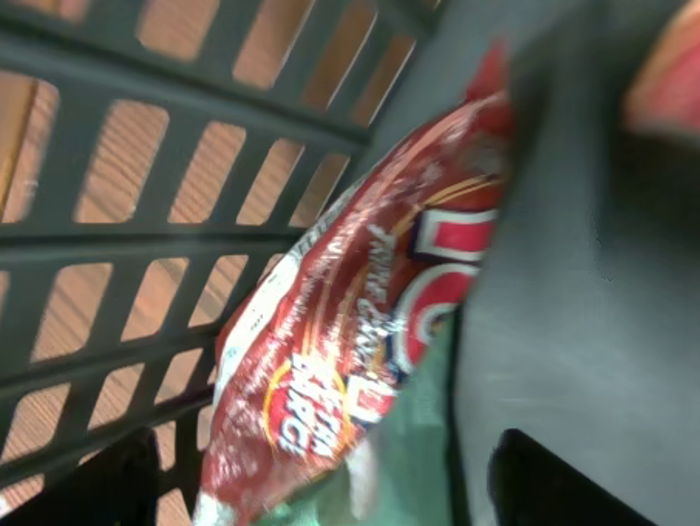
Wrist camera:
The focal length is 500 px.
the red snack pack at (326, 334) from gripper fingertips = 4.4 cm
